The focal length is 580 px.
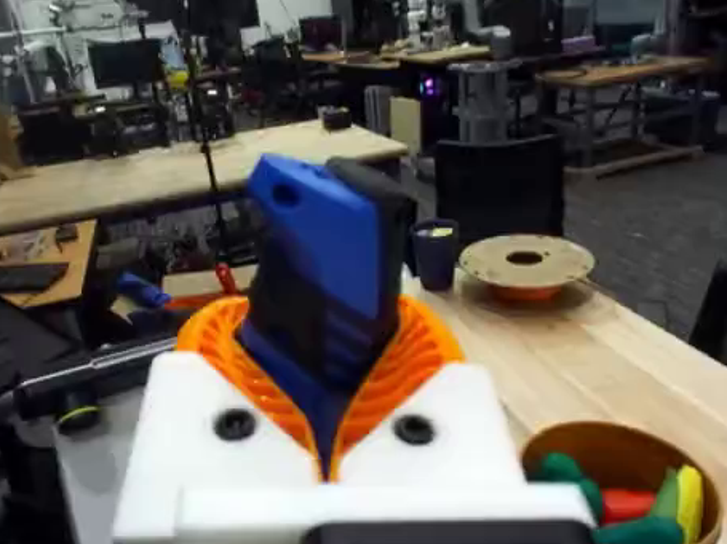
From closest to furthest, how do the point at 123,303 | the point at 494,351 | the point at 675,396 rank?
the point at 675,396 < the point at 494,351 < the point at 123,303

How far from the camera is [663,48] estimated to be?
475.8 centimetres

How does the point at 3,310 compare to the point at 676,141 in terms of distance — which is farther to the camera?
the point at 676,141

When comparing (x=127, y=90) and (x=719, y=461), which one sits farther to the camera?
(x=127, y=90)

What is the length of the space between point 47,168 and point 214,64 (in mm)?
2418

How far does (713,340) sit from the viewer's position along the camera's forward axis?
109.2cm

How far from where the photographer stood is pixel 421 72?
465.8cm

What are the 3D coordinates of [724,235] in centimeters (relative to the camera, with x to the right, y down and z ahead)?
(189.5, -19.5, 325.8)

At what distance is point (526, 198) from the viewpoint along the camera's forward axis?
74.62 inches

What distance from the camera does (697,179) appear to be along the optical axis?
13.614 ft

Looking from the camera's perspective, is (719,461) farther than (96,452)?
Yes

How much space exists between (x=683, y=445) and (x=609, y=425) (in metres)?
0.168

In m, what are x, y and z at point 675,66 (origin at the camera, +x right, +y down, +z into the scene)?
(2.187, -1.461, 4.316)

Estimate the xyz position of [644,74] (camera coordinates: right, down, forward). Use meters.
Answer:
(1.944, -1.383, 4.235)

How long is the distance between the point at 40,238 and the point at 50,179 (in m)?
0.871

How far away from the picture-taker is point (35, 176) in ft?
8.222

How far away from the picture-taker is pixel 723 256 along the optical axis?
303.8 cm

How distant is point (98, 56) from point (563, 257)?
4.632 metres

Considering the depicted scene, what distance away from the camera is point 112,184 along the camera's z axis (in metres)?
2.257

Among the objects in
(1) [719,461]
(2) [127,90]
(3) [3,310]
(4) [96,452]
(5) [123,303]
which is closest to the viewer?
(4) [96,452]

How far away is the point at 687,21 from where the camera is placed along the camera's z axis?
186.87 inches

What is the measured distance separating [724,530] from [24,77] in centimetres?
469.5

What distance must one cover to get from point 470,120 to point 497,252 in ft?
11.098
